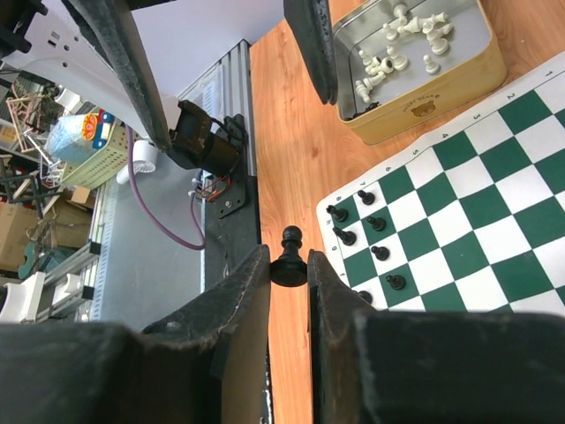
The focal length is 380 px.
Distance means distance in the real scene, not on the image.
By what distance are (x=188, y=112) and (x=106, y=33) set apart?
454mm

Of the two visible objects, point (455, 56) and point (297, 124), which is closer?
point (455, 56)

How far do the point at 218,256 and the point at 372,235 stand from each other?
27.1 cm

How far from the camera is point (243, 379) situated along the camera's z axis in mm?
77

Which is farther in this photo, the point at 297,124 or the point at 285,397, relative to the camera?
the point at 297,124

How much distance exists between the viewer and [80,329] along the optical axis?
3.5 centimetres

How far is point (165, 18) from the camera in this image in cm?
75.5

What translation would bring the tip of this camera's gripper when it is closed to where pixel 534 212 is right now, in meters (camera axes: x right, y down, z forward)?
(0.224, -0.017, 0.176)

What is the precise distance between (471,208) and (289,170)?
279 mm

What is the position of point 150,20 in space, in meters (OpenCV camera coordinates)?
(-0.260, -0.378, 0.758)

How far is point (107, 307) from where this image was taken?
803 millimetres

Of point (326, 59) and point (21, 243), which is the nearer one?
point (326, 59)

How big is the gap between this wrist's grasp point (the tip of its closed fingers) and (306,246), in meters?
0.351

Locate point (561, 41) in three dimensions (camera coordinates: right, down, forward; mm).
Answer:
(279, -170, 359)

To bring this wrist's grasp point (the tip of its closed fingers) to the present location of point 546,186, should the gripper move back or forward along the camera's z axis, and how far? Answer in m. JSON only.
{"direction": "forward", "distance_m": 0.177}

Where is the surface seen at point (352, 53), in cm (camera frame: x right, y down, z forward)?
(10.1, -22.8, 53.7)

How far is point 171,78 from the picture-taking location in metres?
0.883

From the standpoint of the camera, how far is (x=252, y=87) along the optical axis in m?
0.726

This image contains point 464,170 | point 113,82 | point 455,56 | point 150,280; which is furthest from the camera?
point 150,280

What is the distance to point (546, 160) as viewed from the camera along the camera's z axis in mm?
333

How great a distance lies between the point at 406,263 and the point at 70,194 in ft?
10.400

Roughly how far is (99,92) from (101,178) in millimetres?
632

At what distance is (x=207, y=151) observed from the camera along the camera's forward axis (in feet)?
1.997

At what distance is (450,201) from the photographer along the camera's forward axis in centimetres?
38.2

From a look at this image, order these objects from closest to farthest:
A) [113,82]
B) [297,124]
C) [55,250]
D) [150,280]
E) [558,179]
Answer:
[558,179] < [113,82] < [297,124] < [150,280] < [55,250]

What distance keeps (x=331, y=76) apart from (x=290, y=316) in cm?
38.4

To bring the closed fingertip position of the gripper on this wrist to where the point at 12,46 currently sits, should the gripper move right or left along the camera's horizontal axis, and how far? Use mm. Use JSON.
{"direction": "left", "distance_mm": 272}
